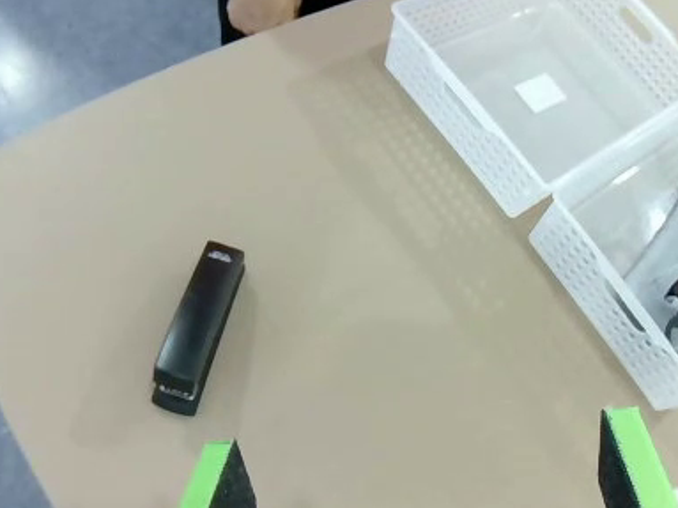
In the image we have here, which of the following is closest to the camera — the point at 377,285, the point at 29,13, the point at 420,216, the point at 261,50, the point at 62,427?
the point at 62,427

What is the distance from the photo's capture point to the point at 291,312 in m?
0.48

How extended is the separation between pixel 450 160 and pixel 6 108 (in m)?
1.40

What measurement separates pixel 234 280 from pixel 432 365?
16.4cm

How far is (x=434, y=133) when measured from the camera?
573 millimetres

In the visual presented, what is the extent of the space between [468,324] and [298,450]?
168mm

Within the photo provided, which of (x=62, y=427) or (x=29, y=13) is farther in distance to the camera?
(x=29, y=13)

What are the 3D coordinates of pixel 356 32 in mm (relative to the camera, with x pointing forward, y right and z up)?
(607, 16, 218)

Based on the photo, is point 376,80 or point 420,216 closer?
point 420,216

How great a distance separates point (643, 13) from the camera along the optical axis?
0.61 m

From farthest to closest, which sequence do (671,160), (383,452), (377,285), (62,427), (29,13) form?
(29,13)
(671,160)
(377,285)
(383,452)
(62,427)

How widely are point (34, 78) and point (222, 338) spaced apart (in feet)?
4.72

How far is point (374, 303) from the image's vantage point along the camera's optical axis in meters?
0.49

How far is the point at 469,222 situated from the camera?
0.54 meters

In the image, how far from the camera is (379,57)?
0.60 metres

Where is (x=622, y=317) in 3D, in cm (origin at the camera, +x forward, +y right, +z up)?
(47.7, 22.6, -5.1)

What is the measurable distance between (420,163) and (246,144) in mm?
152

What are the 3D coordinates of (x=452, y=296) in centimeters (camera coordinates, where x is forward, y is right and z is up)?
(51.0, 9.1, -3.4)

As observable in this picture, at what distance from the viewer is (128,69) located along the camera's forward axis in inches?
64.25

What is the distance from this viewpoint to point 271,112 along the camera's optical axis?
1.802 ft

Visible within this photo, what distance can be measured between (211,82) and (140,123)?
75 mm

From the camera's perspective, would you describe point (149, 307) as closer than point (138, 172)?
Yes

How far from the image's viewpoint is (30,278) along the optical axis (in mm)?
449
